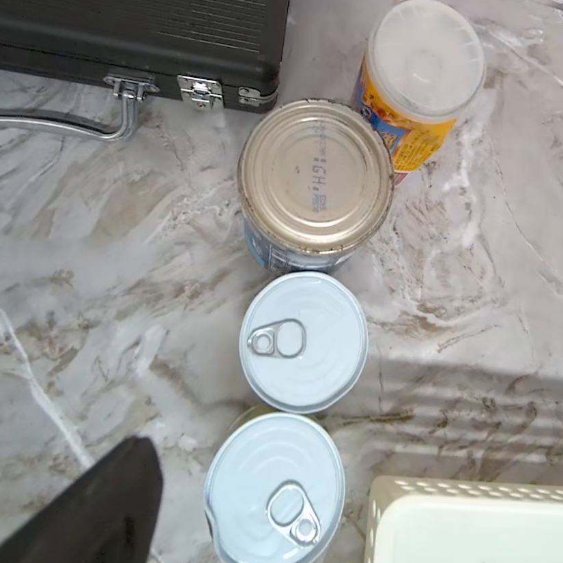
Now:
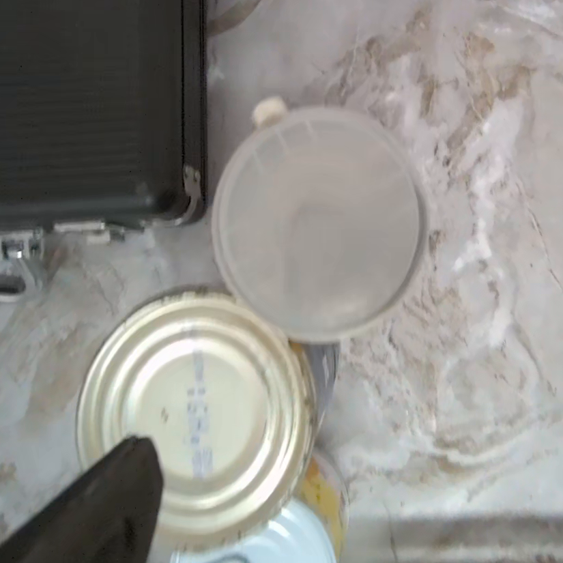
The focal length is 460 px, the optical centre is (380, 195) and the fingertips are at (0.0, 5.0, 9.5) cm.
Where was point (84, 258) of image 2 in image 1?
[165, 123]
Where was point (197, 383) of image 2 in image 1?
[320, 156]
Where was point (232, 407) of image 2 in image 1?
[342, 174]
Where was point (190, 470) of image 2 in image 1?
[310, 205]
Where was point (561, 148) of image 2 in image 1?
[519, 127]
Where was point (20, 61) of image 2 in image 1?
out of view
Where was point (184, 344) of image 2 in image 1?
[316, 129]
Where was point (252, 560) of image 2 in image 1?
[304, 323]
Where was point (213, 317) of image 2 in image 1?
[336, 118]
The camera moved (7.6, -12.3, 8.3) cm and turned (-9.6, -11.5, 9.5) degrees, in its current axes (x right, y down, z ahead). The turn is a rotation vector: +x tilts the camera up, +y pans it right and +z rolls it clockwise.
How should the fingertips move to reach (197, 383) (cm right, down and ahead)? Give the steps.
In image 1: (320, 156)
Lens distortion: small
With the camera's turn undone = (320, 156) rotated by (9.6, 11.5, -9.5) degrees = (400, 80)
Shift in y = 80 − 383 = -303 px
Pixels from centre = 80 − 195 = -115 px
Depth = (focal length × move down − pixels from centre × move ahead) ÷ shift = (460 × (-12.3) − (-115) × 8.3) ÷ (-303) = (-5658 − (-954.5)) ÷ (-303) = -4703.5 ÷ (-303) = 15.5 cm
Right of the camera ≈ -6.1 cm
Down from the camera ≈ 5.9 cm
Offset = (right, down, depth) − fingertips = (-6.1, 5.9, 15.5) − (0.0, 5.0, 9.5) = (-6.1, 0.9, 6.0) cm
Between the fingers? no
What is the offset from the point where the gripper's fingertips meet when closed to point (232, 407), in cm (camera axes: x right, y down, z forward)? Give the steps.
In image 1: (342, 174)
Lens distortion: small
With the camera's turn undone = (342, 174) rotated by (9.6, 11.5, -9.5) degrees = (425, 94)
Shift in y = 94 − 407 = -313 px
Pixels from centre = 94 − 195 = -101 px
Depth = (focal length × move down − pixels from centre × move ahead) ÷ shift = (460 × (-12.3) − (-101) × 8.3) ÷ (-313) = (-5658 − (-838.3)) ÷ (-313) = -4819.7 ÷ (-313) = 15.4 cm
Right of the camera ≈ -4.9 cm
Down from the camera ≈ 6.6 cm
Offset = (right, down, depth) − fingertips = (-4.9, 6.6, 15.4) − (0.0, 5.0, 9.5) = (-4.9, 1.6, 5.9) cm
Between the fingers? no
